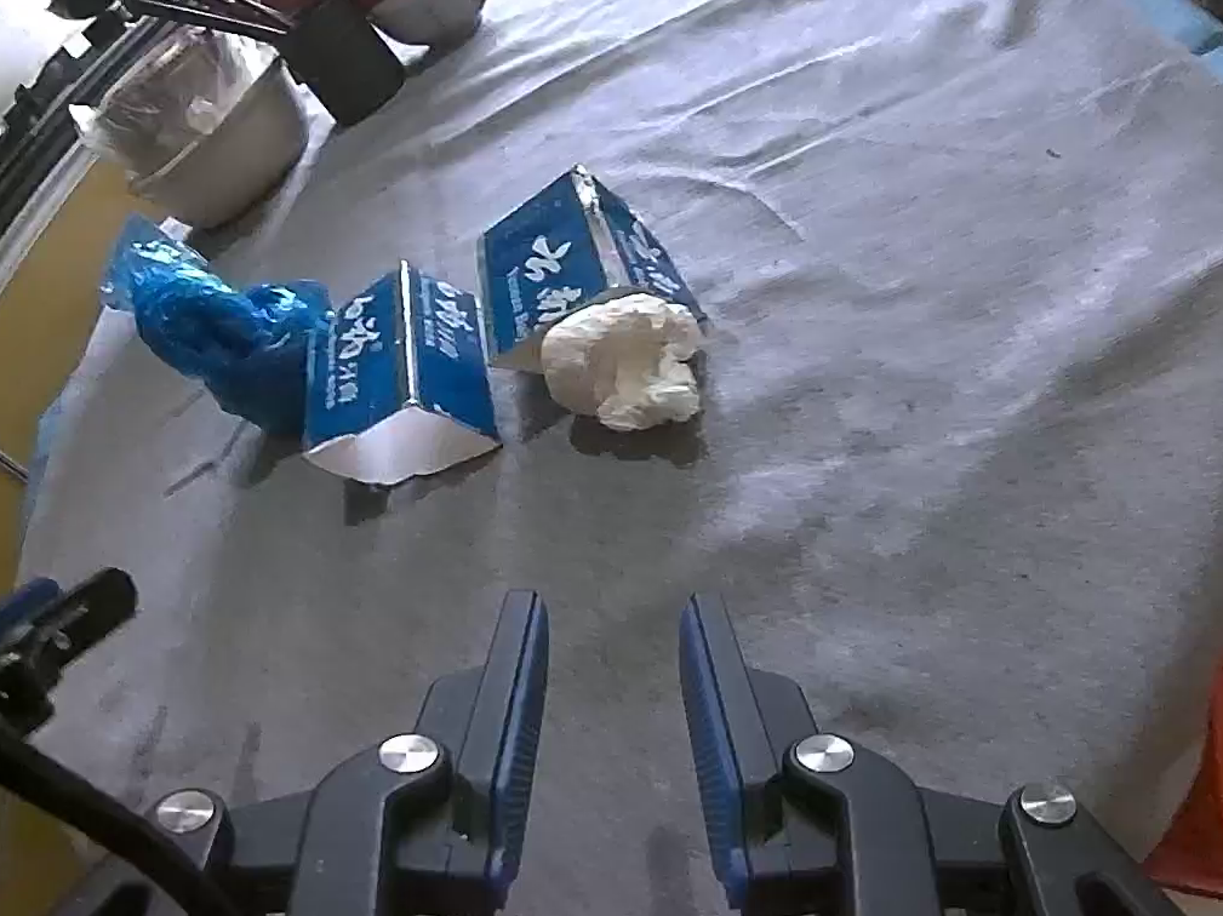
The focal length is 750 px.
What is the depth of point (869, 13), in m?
0.350
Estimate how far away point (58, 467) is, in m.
0.467
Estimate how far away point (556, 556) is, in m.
0.245
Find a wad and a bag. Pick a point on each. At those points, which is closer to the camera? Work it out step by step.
Wad: pixel (628, 362), depth ≈ 24.5 cm
Bag: pixel (226, 326), depth ≈ 30.8 cm
Comparison: 24.5 < 30.8
Closer: wad
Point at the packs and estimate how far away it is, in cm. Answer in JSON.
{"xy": [401, 375], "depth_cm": 27.2}
